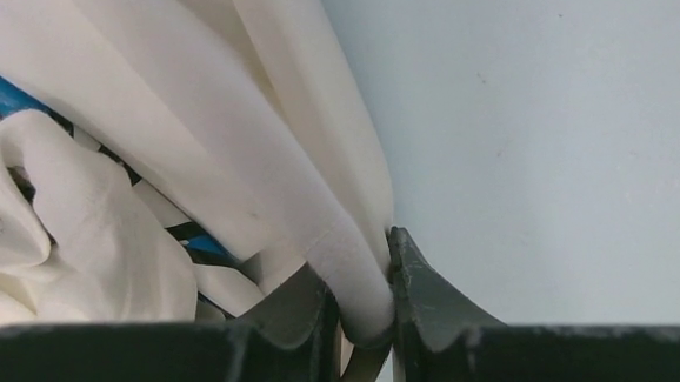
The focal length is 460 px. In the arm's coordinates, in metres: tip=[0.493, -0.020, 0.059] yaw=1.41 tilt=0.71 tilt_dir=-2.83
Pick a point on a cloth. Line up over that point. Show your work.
Cloth: at (141, 46)
Going straight down, the gripper lands at: (415, 203)
Offset right in the image ≈ -0.036 m
Offset up in the image ≈ 0.060 m
Image right, in the arm's axes = (cos(yaw), sin(yaw)) = (cos(1.41), sin(1.41)) = (0.160, 0.987)
Image up, in the arm's axes = (-sin(yaw), cos(yaw)) = (-0.987, 0.160)
Move = offset right * image right + offset up * image up = -0.036 * (0.160, 0.987) + 0.060 * (-0.987, 0.160) = (-0.065, -0.026) m
Target = tip + move = (0.493, -0.020) + (-0.065, -0.026) = (0.428, -0.046) m
Distance to move = sqrt((-0.065)^2 + (-0.026)^2) = 0.070 m
Lined up before the move (within 0.02 m)? 0.070 >= 0.02, so no
